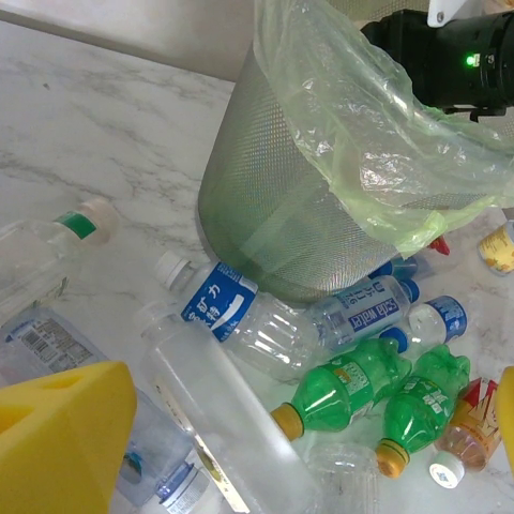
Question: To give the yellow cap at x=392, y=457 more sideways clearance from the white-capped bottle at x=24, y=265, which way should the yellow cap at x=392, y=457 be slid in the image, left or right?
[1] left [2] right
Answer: 2

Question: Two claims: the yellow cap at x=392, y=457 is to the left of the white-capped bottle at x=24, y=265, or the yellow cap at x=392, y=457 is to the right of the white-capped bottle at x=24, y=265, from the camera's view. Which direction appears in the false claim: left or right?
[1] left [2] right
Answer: 1

